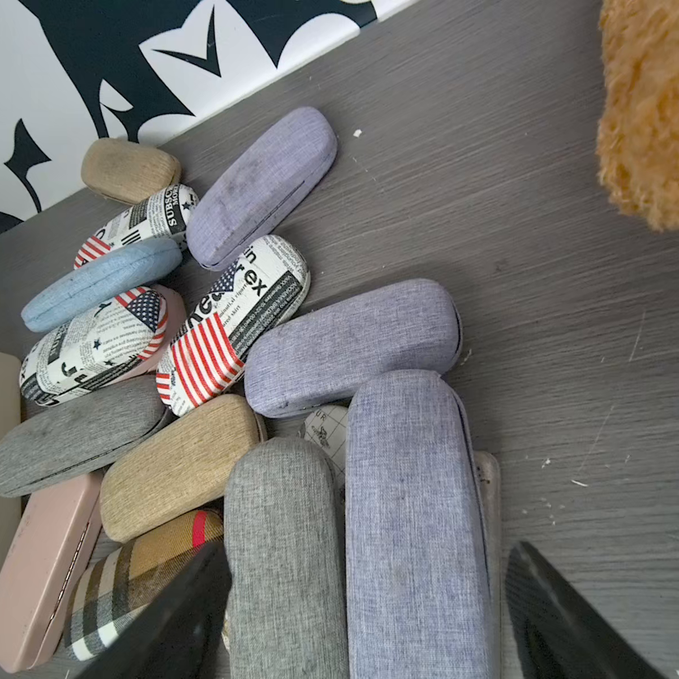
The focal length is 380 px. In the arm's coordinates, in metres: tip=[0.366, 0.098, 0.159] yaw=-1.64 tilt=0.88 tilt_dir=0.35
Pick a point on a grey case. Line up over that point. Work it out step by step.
Grey case: at (394, 329)
Where the gripper would land: (458, 526)
Error right in the picture: about -0.037 m
Error up in the picture: about 0.098 m
Picture right, in the arm's axes = (cos(yaw), sin(yaw)) = (cos(-1.64), sin(-1.64)) = (-0.069, -0.998)
Picture up, in the arm's axes = (-sin(yaw), cos(yaw)) = (0.998, -0.069)
Move = error right * picture right + error up * picture up = -0.037 * (-0.069, -0.998) + 0.098 * (0.998, -0.069) = (0.100, 0.030) m
New position = tip + move = (0.366, 0.098) + (0.100, 0.030) = (0.466, 0.128) m
Distance to move = sqrt(0.100^2 + 0.030^2) = 0.104 m
Lined up before the move (within 0.02 m)? 0.104 >= 0.02, so no
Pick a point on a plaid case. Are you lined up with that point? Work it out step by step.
Plaid case: at (130, 576)
Where the gripper would land: (458, 526)
Error right in the picture: about -0.241 m
Error up in the picture: about -0.044 m
Picture right, in the arm's axes = (cos(yaw), sin(yaw)) = (cos(-1.64), sin(-1.64)) = (-0.069, -0.998)
Picture up, in the arm's axes = (-sin(yaw), cos(yaw)) = (0.998, -0.069)
Move = error right * picture right + error up * picture up = -0.241 * (-0.069, -0.998) + (-0.044) * (0.998, -0.069) = (-0.027, 0.244) m
New position = tip + move = (0.366, 0.098) + (-0.027, 0.244) = (0.339, 0.342) m
Distance to move = sqrt((-0.027)^2 + 0.244^2) = 0.245 m
Lined up (within 0.02 m)? 0.245 >= 0.02, so no
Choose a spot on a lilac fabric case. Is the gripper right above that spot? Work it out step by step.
Lilac fabric case: at (285, 163)
Where the gripper would land: (458, 526)
Error right in the picture: about -0.127 m
Error up in the picture: about 0.241 m
Picture right, in the arm's axes = (cos(yaw), sin(yaw)) = (cos(-1.64), sin(-1.64)) = (-0.069, -0.998)
Picture up, in the arm's axes = (-sin(yaw), cos(yaw)) = (0.998, -0.069)
Move = error right * picture right + error up * picture up = -0.127 * (-0.069, -0.998) + 0.241 * (0.998, -0.069) = (0.249, 0.110) m
New position = tip + move = (0.366, 0.098) + (0.249, 0.110) = (0.615, 0.208) m
Distance to move = sqrt(0.249^2 + 0.110^2) = 0.272 m
Lined up (within 0.02 m)? 0.272 >= 0.02, so no
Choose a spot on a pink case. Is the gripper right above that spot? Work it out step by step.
Pink case: at (59, 529)
Where the gripper would land: (458, 526)
Error right in the picture: about -0.347 m
Error up in the picture: about -0.021 m
Picture right, in the arm's axes = (cos(yaw), sin(yaw)) = (cos(-1.64), sin(-1.64)) = (-0.069, -0.998)
Picture up, in the arm's axes = (-sin(yaw), cos(yaw)) = (0.998, -0.069)
Move = error right * picture right + error up * picture up = -0.347 * (-0.069, -0.998) + (-0.021) * (0.998, -0.069) = (0.003, 0.348) m
New position = tip + move = (0.366, 0.098) + (0.003, 0.348) = (0.369, 0.446) m
Distance to move = sqrt(0.003^2 + 0.348^2) = 0.348 m
Lined up (within 0.02 m)? 0.348 >= 0.02, so no
